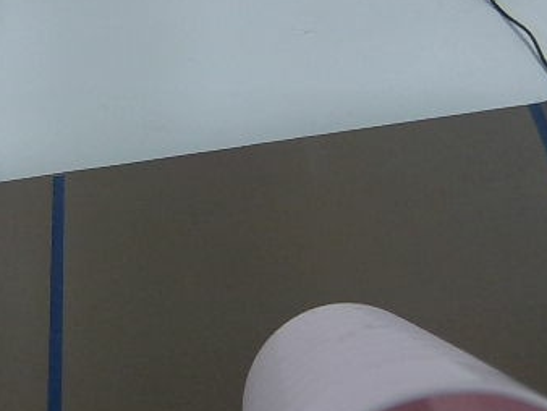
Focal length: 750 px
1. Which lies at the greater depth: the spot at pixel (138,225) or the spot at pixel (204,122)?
the spot at pixel (204,122)
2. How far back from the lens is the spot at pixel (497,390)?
6.5 inches
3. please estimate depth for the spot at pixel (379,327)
7.6 inches
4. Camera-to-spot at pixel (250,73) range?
31.1 inches
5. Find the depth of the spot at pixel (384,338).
7.3 inches
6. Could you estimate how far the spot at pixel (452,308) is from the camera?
22.1 inches
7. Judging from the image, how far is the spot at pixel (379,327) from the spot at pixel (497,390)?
1.4 inches
